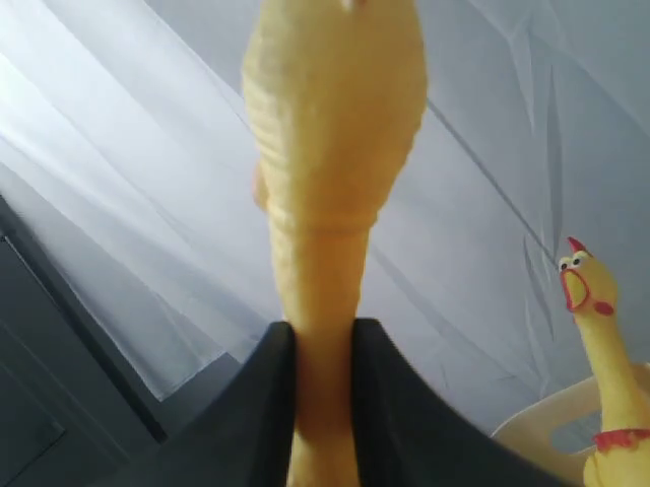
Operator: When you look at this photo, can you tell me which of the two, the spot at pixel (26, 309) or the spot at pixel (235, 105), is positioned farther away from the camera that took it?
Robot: The spot at pixel (26, 309) is farther.
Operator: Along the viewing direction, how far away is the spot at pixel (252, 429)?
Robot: It's 7.3 cm away.
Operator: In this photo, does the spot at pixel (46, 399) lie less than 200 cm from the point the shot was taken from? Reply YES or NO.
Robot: YES
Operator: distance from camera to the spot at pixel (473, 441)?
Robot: The depth is 6.9 cm.
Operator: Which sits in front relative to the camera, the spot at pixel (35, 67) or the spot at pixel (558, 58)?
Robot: Looks like the spot at pixel (558, 58).
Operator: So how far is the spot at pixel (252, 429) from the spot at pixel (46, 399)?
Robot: 154.5 cm or so.
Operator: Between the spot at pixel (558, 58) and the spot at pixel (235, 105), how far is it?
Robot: It comes to 35.3 cm.
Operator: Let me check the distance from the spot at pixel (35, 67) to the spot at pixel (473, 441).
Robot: That's roughly 79.9 cm.
